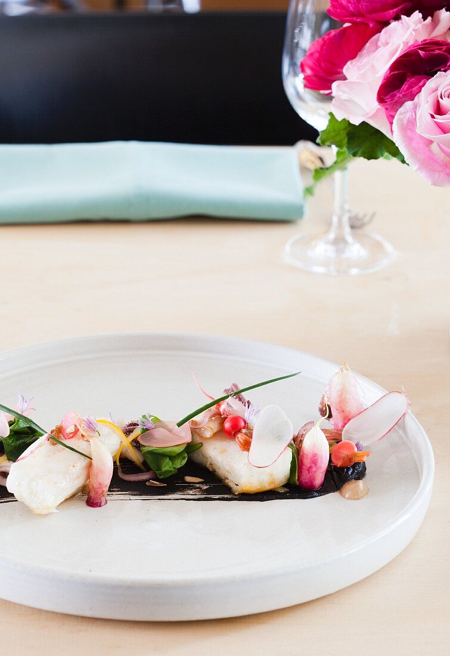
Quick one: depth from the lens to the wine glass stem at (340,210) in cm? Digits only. 81.7
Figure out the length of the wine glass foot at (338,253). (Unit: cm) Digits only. 7.6
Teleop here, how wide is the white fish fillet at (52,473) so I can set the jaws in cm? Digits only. 2.7
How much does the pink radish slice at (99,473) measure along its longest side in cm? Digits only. 3.0
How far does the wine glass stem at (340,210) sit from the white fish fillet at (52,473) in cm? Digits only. 38.7
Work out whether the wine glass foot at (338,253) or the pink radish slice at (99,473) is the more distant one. wine glass foot
